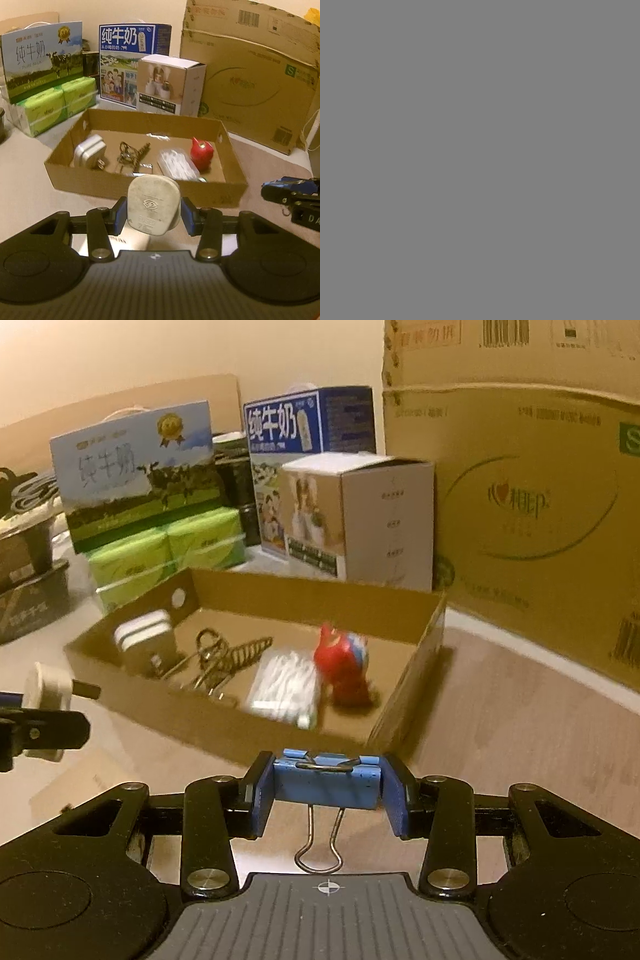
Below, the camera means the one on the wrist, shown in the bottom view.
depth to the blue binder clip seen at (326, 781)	115 mm.
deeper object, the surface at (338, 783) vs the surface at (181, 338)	The surface at (181, 338).
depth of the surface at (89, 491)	538 mm.
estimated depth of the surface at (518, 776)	263 mm.
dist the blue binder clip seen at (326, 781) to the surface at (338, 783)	3 mm.
